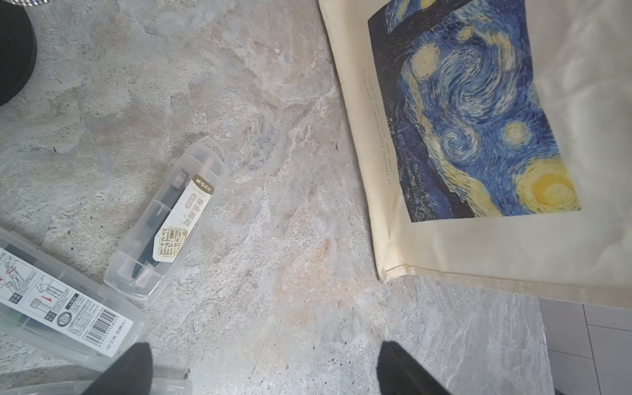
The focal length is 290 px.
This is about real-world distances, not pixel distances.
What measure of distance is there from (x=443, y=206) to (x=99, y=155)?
321 mm

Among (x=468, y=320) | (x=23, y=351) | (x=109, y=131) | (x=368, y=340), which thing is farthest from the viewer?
(x=468, y=320)

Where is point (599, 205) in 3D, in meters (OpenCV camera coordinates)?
(0.192, 0.004, 0.240)

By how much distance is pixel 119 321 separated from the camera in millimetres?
189

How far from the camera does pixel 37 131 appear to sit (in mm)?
178

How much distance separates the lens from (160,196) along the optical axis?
22.0 centimetres

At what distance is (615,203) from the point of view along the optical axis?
23.4 cm

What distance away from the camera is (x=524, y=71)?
244mm

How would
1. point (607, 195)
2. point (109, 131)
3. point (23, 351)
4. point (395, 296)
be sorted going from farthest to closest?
point (395, 296) > point (607, 195) > point (109, 131) > point (23, 351)

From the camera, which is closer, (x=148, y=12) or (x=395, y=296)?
(x=148, y=12)

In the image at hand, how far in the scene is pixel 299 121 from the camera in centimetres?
33.4

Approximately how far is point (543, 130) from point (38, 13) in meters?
0.387

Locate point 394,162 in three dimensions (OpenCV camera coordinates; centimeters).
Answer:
(8.6, -3.8, 35.2)

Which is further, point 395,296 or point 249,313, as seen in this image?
point 395,296

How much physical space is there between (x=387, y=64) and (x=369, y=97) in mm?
41

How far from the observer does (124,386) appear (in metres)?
0.068

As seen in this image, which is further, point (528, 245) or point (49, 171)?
point (528, 245)

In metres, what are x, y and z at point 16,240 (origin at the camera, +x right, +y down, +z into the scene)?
(-0.191, 0.026, 0.159)

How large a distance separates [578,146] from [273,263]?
24.8 cm

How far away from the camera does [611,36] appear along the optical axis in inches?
8.31

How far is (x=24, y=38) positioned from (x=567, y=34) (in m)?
0.371

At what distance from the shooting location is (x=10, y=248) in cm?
15.5

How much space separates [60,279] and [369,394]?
324 millimetres
